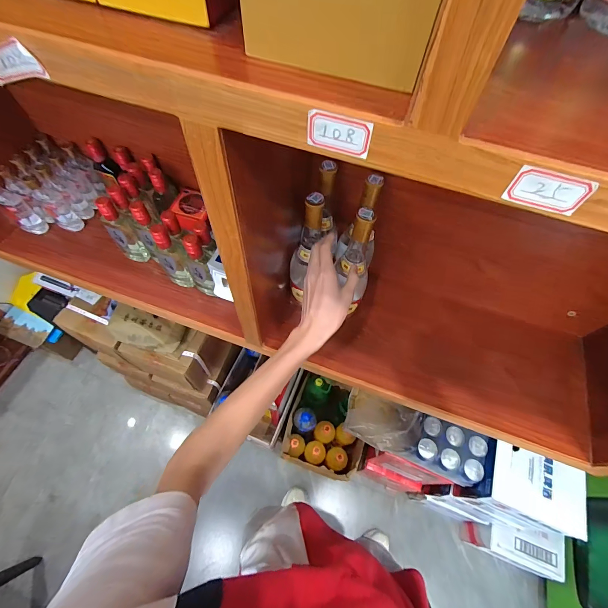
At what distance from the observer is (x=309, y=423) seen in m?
1.267

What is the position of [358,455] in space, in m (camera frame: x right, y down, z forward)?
(0.214, 0.592, 1.258)

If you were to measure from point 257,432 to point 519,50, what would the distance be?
4.549 feet

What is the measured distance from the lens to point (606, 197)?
0.190 metres

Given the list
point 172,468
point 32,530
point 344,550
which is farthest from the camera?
point 32,530

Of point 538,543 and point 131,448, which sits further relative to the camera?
point 131,448

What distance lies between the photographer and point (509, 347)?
0.646 meters

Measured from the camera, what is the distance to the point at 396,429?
0.987m

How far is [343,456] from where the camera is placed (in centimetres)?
124.9

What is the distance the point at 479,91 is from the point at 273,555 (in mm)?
615

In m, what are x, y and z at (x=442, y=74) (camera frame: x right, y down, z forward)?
(0.072, -0.120, 0.168)

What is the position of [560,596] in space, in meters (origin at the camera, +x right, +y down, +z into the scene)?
(0.907, 1.034, 1.135)

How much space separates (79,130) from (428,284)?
79.0 cm

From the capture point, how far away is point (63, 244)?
761mm

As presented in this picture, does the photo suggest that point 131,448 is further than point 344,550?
Yes

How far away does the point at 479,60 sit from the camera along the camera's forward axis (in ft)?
0.518

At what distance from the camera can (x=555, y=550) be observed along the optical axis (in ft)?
3.778

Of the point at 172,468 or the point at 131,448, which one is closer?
the point at 172,468

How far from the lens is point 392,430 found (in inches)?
38.06

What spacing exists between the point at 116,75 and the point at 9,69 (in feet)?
0.316

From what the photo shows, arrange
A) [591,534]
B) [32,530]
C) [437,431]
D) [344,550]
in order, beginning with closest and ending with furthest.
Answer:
1. [344,550]
2. [437,431]
3. [591,534]
4. [32,530]

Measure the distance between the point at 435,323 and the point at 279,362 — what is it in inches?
14.41

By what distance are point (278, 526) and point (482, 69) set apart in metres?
0.697
